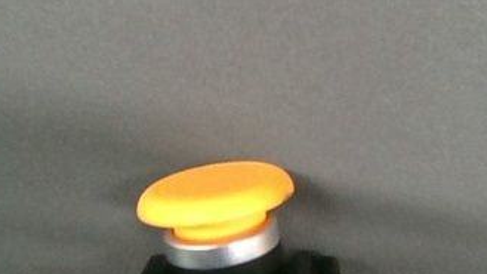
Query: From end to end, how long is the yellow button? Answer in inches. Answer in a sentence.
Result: The object referred to as the yellow button is roughly 1.6 in long.
